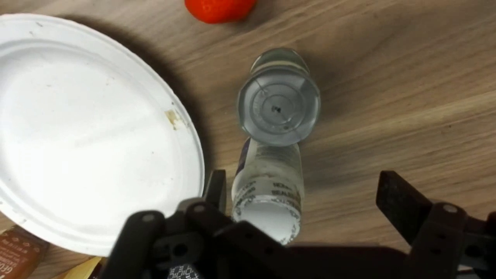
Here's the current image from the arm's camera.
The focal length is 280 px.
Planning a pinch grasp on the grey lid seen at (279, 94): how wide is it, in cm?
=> About 4.3 centimeters
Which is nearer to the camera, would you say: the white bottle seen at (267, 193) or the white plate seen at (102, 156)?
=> The white bottle
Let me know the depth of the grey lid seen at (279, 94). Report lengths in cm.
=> About 14.7 centimeters
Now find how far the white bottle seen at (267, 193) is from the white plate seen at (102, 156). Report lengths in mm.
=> About 171 millimeters
